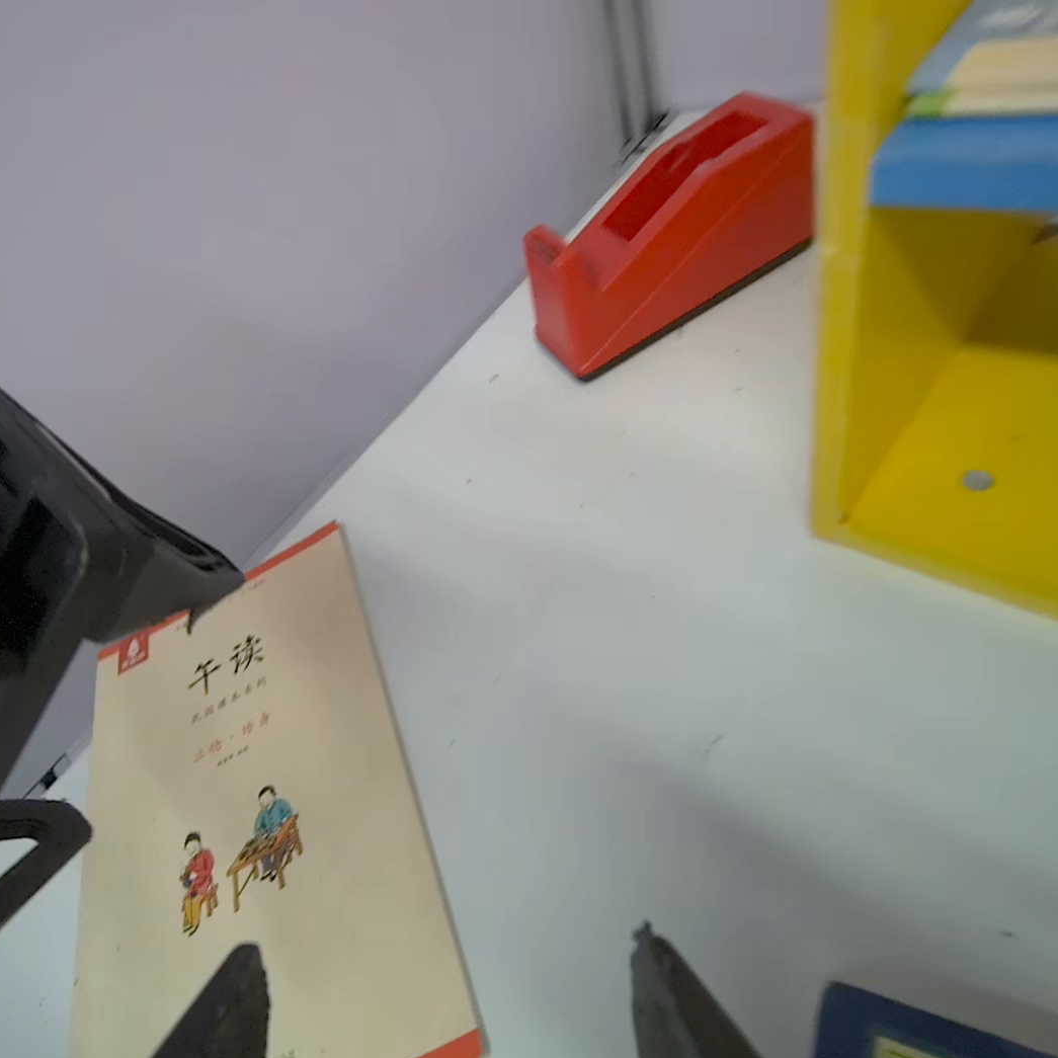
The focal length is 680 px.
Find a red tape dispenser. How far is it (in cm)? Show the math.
Location: (707, 217)
Opposite edges: (636, 168), (721, 299)
Span in pixels = sqrt((721 - 636)^2 + (299 - 168)^2) = 156 px
True span: about 8.3 cm
Depth = focal length * true span / span in pixels = 680 * 8.3 / 156 = 36.2 cm
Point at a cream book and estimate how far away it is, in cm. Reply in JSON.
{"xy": [254, 812], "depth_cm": 30.5}
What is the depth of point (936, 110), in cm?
16.7
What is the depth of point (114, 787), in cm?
34.6
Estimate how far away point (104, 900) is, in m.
0.308
